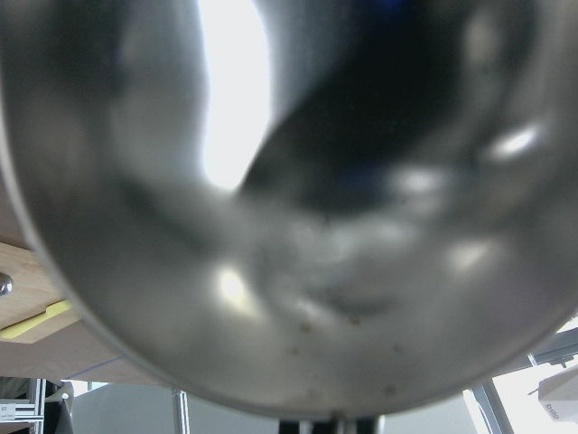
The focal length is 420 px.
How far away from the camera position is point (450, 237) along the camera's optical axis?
14.0 centimetres

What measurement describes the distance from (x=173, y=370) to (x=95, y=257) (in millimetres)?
36

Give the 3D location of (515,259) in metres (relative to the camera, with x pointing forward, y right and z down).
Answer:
(0.131, 0.070, 0.014)

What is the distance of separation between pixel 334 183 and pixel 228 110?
0.143ft

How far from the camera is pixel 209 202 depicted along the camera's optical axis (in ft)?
0.45

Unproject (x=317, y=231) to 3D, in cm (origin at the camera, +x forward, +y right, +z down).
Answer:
(14.3, 0.9, 0.5)

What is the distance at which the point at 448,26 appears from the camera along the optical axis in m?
0.13

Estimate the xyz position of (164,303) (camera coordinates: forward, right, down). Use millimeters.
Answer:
(116, -35, 24)

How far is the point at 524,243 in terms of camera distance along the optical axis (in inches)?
5.17

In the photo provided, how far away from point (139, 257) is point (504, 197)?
11.6 cm

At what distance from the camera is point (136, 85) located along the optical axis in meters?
0.13

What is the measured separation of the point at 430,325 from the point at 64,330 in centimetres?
66.2

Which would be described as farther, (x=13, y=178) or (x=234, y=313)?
(x=234, y=313)

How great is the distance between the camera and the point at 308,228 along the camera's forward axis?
14.3cm

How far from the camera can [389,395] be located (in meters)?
0.11

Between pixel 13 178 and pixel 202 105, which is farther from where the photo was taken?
pixel 202 105

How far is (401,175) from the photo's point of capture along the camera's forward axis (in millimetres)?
145

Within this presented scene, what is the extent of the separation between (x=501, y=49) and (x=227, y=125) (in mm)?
90

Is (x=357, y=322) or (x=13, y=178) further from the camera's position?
(x=357, y=322)

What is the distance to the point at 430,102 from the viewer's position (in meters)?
0.14

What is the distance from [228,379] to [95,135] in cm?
7.8
